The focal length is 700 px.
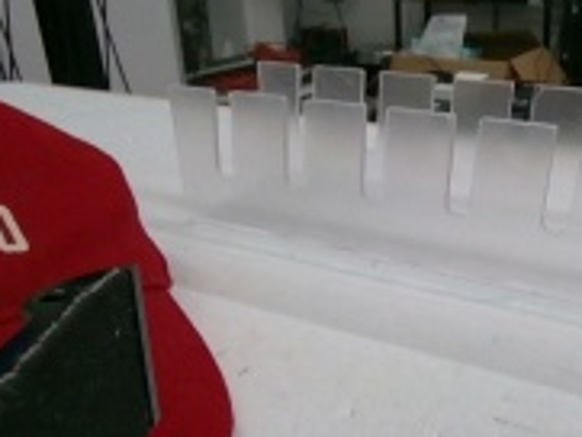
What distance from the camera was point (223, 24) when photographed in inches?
130.43

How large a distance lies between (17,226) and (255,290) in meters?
0.092

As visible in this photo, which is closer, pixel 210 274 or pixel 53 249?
pixel 53 249

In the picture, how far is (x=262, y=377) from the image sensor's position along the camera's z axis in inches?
8.95

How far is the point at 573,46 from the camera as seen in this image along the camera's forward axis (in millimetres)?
2685

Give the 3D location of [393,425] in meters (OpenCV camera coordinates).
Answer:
(0.030, 0.060, 0.198)

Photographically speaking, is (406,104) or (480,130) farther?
(406,104)

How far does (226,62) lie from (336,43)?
587 millimetres

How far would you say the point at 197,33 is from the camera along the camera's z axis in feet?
10.724

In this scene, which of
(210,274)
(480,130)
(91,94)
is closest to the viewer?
(480,130)

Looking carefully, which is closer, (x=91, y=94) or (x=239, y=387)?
(x=239, y=387)

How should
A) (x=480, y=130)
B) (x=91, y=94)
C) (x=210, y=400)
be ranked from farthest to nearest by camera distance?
(x=91, y=94) > (x=480, y=130) > (x=210, y=400)

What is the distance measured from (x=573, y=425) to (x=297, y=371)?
8.9 cm

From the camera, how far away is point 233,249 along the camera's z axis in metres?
0.322

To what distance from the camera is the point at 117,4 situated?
2.324 meters

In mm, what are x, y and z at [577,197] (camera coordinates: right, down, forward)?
(100, -8, 233)

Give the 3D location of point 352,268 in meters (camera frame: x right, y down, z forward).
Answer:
(0.027, 0.021, 0.294)

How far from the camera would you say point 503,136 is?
0.244 metres

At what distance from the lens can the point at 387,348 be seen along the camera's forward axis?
235 millimetres

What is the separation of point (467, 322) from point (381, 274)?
5.0 cm

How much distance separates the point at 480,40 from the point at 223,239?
2793 millimetres

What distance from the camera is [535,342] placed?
23.0 centimetres

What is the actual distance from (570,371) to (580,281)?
0.044 metres
